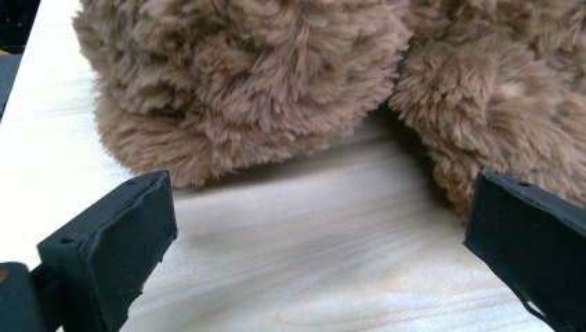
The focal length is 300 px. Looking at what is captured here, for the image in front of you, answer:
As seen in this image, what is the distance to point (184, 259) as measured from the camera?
122 mm

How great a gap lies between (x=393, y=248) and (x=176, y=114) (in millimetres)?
104

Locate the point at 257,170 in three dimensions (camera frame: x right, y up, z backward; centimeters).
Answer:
(-1.7, -0.2, -14.8)

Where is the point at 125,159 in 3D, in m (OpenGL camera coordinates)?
(-0.058, 0.002, -0.104)

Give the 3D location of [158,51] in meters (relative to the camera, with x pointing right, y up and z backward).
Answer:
(-0.035, 0.030, -0.077)

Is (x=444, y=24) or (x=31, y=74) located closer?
(x=444, y=24)

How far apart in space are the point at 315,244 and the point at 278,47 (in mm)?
84

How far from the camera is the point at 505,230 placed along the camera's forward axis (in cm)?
7.5

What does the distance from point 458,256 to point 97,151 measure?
0.176 metres

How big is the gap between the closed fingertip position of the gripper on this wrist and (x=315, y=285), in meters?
0.041

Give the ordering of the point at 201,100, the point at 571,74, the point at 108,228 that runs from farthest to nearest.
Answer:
the point at 571,74 → the point at 201,100 → the point at 108,228

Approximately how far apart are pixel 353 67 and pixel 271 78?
26 mm

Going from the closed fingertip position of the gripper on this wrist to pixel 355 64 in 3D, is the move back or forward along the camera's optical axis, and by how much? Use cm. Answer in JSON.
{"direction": "back", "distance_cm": 2.2}

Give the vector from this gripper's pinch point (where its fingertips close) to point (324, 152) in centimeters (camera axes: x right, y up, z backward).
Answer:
(0.7, 1.4, -4.5)

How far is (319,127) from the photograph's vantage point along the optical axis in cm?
10.1

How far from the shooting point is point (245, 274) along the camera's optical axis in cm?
12.0

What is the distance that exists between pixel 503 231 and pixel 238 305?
3.58 inches

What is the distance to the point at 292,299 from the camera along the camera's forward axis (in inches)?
4.59

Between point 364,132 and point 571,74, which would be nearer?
point 571,74

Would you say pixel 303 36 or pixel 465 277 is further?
pixel 465 277

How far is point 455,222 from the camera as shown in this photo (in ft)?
0.466

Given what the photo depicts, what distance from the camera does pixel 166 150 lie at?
0.101 m

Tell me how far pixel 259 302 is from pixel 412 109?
9.6 centimetres

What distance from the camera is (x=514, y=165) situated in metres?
0.104

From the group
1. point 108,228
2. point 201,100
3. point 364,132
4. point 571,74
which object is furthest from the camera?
point 364,132

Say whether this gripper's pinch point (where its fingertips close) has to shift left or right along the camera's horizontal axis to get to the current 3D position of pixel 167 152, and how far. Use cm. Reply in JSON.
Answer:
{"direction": "left", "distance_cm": 5.2}

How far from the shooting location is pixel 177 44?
3.01 inches
